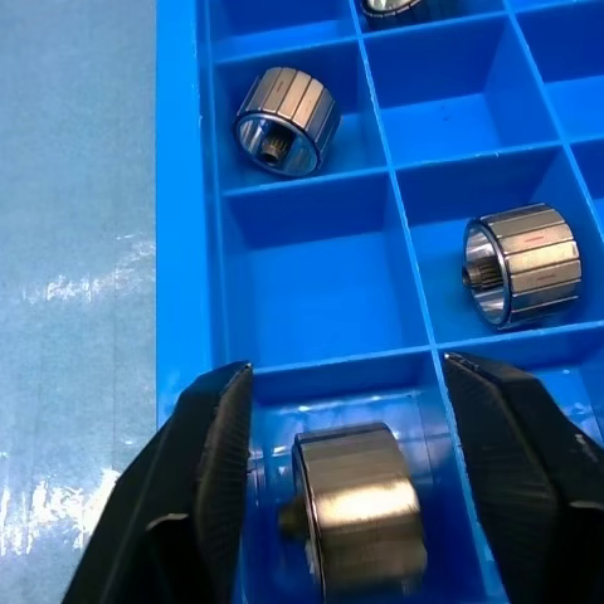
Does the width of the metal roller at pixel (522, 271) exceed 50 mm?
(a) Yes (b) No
(b) No
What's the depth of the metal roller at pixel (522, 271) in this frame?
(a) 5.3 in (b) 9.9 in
(a) 5.3 in
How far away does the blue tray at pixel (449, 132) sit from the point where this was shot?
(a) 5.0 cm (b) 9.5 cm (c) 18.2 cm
(c) 18.2 cm
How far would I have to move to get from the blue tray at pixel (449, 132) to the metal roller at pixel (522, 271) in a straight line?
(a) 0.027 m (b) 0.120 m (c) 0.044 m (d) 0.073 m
(d) 0.073 m
